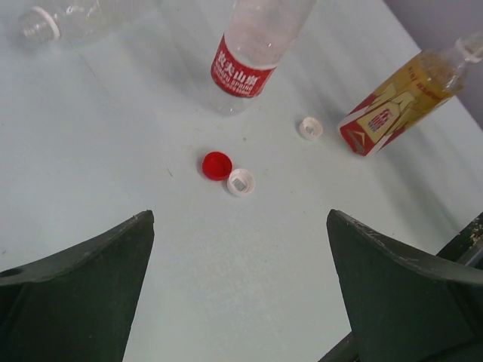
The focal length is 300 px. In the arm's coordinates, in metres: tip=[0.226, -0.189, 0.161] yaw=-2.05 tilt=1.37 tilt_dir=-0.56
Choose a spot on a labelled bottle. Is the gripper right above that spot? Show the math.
Labelled bottle: pixel (428, 81)
Spot straight below the gripper: (185, 271)
Offset right in the image ≈ 0.222 m
Offset up in the image ≈ 0.191 m
Image right, in the arm's axes = (cos(yaw), sin(yaw)) = (cos(-2.05), sin(-2.05)) = (-0.461, -0.887)
Image up, in the arm's axes = (-sin(yaw), cos(yaw)) = (0.887, -0.461)
Move = offset right · image right + offset up · image up = 0.222 · (-0.461, -0.887) + 0.191 · (0.887, -0.461) = (0.067, -0.285) m
New position = tip + move = (0.226, -0.189) + (0.067, -0.285) = (0.293, -0.474) m
Length of the move = √(0.067² + (-0.285)²) = 0.293 m
Lined up (within 0.02 m)? 0.293 ≥ 0.02, so no
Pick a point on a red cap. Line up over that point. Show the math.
Red cap: pixel (216, 164)
Spot straight below the gripper: (185, 271)
Offset right in the image ≈ 0.024 m
Offset up in the image ≈ 0.117 m
Image right, in the arm's axes = (cos(yaw), sin(yaw)) = (cos(-2.05), sin(-2.05)) = (-0.461, -0.887)
Image up, in the arm's axes = (-sin(yaw), cos(yaw)) = (0.887, -0.461)
Move = offset right · image right + offset up · image up = 0.024 · (-0.461, -0.887) + 0.117 · (0.887, -0.461) = (0.093, -0.075) m
New position = tip + move = (0.226, -0.189) + (0.093, -0.075) = (0.319, -0.264) m
Length of the move = √(0.093² + (-0.075)²) = 0.119 m
Lined up to begin with (within 0.02 m)? 0.119 ≥ 0.02, so no
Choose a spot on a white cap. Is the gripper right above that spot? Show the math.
White cap: pixel (240, 180)
Spot straight below the gripper: (185, 271)
Offset right in the image ≈ 0.054 m
Offset up in the image ≈ 0.105 m
Image right, in the arm's axes = (cos(yaw), sin(yaw)) = (cos(-2.05), sin(-2.05)) = (-0.461, -0.887)
Image up, in the arm's axes = (-sin(yaw), cos(yaw)) = (0.887, -0.461)
Move = offset right · image right + offset up · image up = 0.054 · (-0.461, -0.887) + 0.105 · (0.887, -0.461) = (0.068, -0.096) m
New position = tip + move = (0.226, -0.189) + (0.068, -0.096) = (0.294, -0.285) m
Length of the move = √(0.068² + (-0.096)²) = 0.118 m
Lined up (within 0.02 m)? 0.118 ≥ 0.02, so no
